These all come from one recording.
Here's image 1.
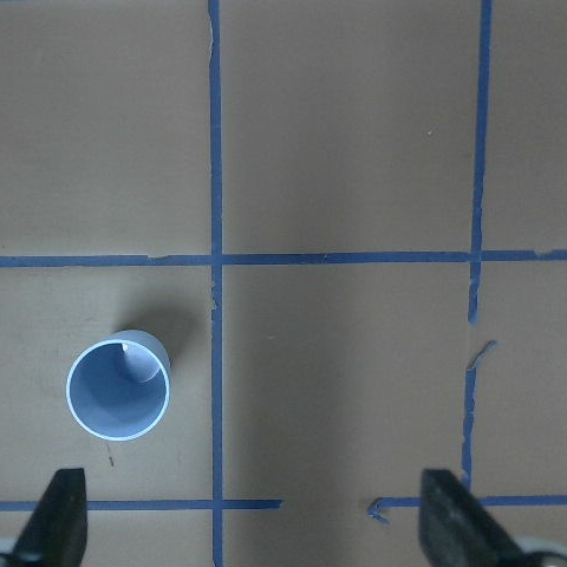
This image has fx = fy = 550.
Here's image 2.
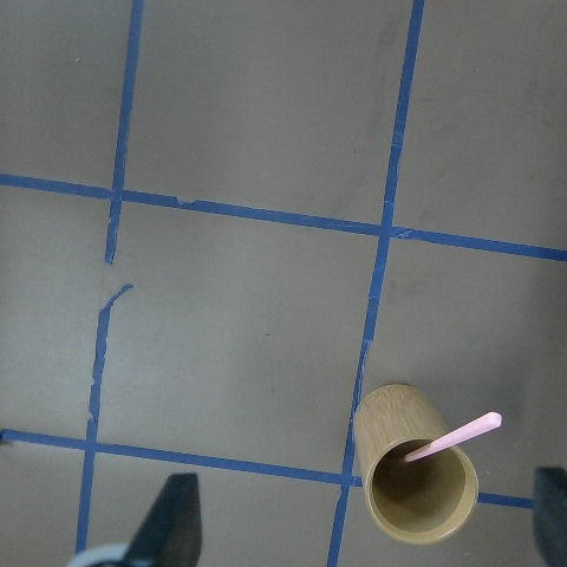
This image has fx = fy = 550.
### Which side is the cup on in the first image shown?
Left.

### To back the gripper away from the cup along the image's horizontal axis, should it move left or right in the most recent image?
Left.

